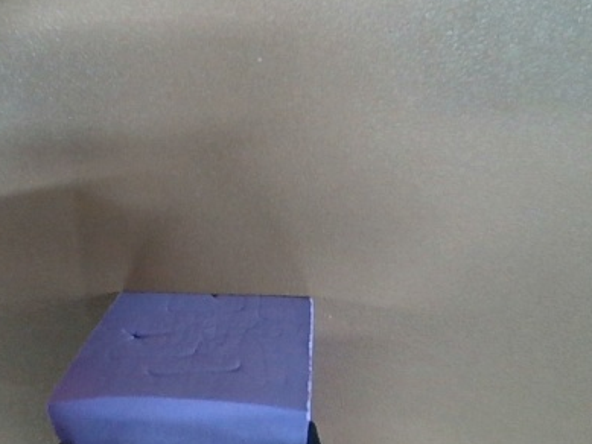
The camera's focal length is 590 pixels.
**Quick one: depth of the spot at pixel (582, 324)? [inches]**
7.1 inches

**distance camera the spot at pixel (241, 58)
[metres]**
0.159 metres

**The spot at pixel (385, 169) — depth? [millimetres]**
167 millimetres

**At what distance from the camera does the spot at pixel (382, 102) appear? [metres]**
0.162 metres

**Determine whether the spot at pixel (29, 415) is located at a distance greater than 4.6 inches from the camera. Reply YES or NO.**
YES

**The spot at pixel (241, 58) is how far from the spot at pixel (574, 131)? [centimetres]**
9.0 centimetres

